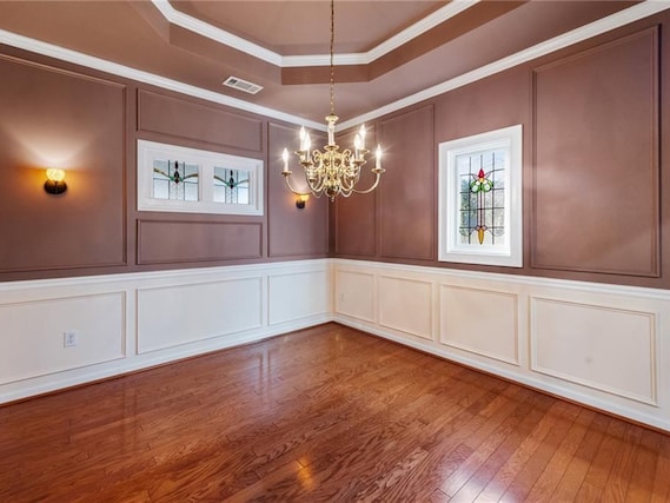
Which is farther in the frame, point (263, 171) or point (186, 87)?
point (263, 171)

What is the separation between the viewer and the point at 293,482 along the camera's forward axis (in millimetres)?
1912

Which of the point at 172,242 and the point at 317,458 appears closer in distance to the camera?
the point at 317,458

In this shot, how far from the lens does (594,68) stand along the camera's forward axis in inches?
106

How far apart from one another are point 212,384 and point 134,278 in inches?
52.6

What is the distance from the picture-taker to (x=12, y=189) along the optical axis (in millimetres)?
2726

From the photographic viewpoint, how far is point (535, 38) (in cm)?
282

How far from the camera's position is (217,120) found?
389 centimetres

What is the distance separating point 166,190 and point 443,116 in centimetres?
312

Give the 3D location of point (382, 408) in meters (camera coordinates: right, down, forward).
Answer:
(0.38, 1.27, 2.73)

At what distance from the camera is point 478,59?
10.3 feet

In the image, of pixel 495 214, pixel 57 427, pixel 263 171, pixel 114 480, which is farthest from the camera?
pixel 263 171

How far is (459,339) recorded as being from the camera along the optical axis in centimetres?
362

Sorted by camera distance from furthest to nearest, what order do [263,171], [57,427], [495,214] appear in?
[263,171] → [495,214] → [57,427]

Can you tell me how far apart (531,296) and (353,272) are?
2335 mm

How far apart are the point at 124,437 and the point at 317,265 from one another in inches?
123

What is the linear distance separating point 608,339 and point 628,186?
3.89 feet

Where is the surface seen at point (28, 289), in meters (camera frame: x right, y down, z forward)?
(-2.60, 0.32, 2.81)

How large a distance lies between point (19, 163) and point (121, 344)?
1.82 metres

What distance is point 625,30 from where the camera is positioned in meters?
2.53

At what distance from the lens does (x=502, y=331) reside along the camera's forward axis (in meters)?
3.29

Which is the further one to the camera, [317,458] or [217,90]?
[217,90]

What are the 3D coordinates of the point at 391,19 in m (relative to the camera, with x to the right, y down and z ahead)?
(0.50, -2.06, 2.99)
